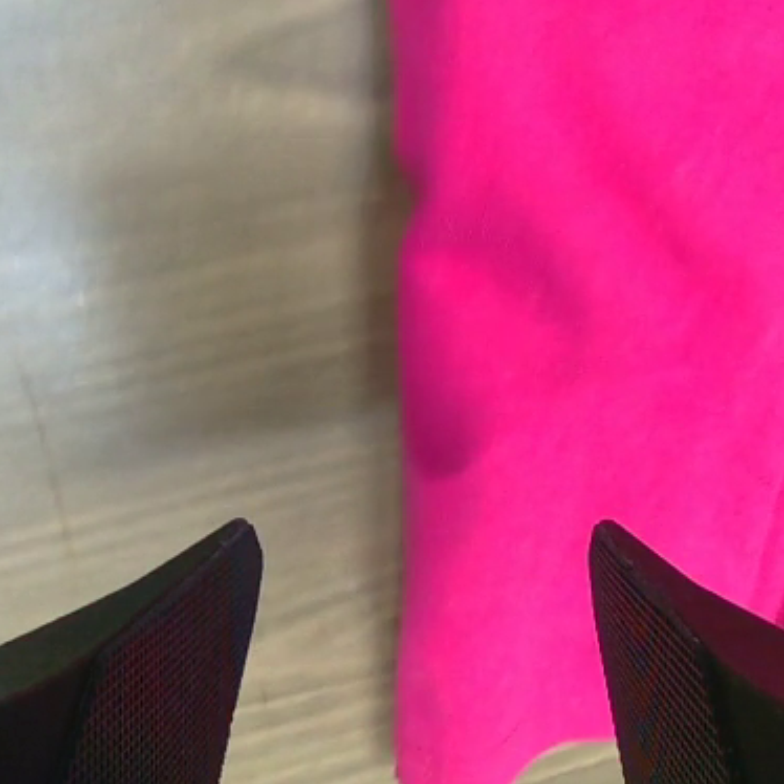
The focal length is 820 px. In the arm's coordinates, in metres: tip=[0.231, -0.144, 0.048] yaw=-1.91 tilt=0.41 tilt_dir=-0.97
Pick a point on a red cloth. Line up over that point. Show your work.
Red cloth: pixel (764, 267)
Spot straight below the gripper: (382, 434)
Offset right in the image: about 0.085 m
Offset up in the image: about 0.031 m
Image right, in the arm's axes = (cos(yaw), sin(yaw)) = (cos(-1.91), sin(-1.91)) = (-0.333, -0.943)
Image up, in the arm's axes = (-sin(yaw), cos(yaw)) = (0.943, -0.333)
Move = offset right * image right + offset up * image up = 0.085 * (-0.333, -0.943) + 0.031 * (0.943, -0.333) = (0.001, -0.090) m
Target = tip + move = (0.231, -0.144) + (0.001, -0.090) = (0.232, -0.234) m
Distance to move = sqrt(0.001^2 + (-0.090)^2) = 0.090 m
Already lined up (within 0.02 m)? 0.090 >= 0.02, so no
